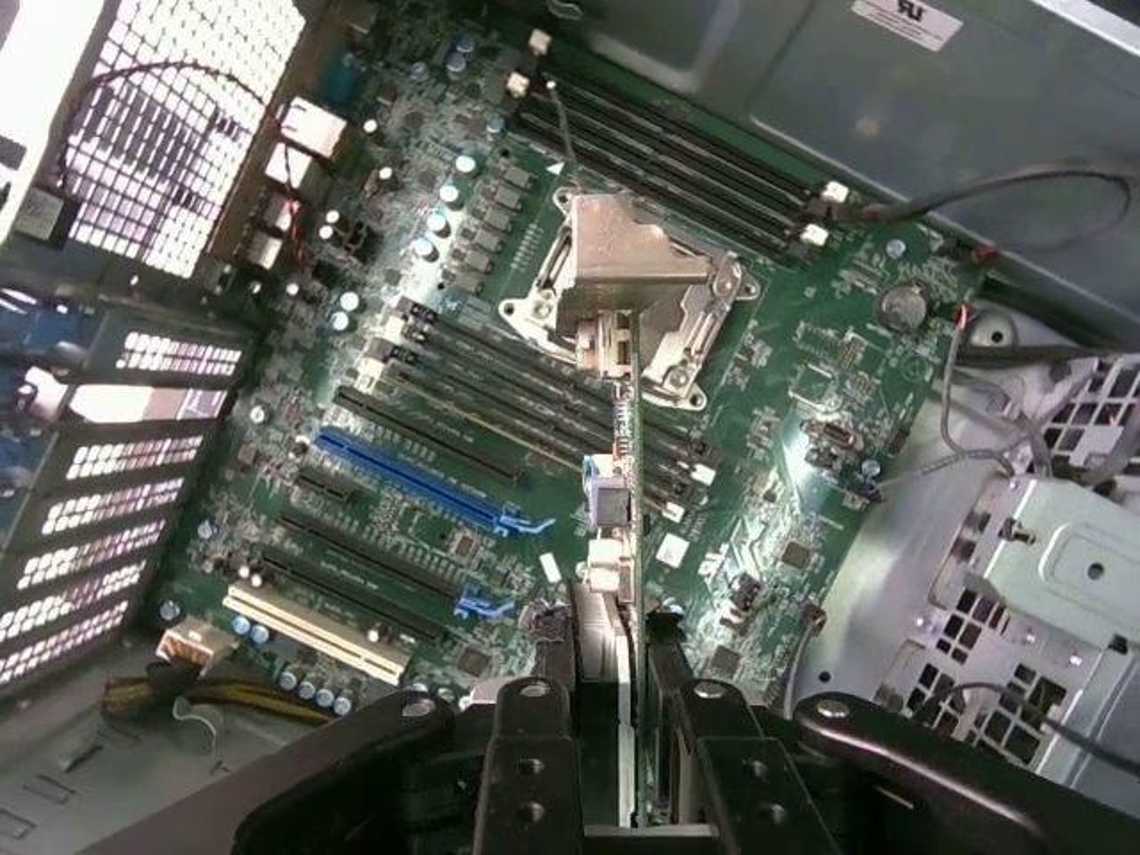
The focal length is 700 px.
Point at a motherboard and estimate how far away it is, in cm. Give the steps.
Pixel: (385, 529)
Edges: (245, 282), (841, 559)
Size in the image = sqrt((841 - 245)^2 + (559 - 282)^2) = 657 px
True size: about 29.2 cm
Depth = focal length * true size / size in the image = 700 * 29.2 / 657 = 31.1 cm
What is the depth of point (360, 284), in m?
0.312
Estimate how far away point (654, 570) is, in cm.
32.0
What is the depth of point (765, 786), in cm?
8.0
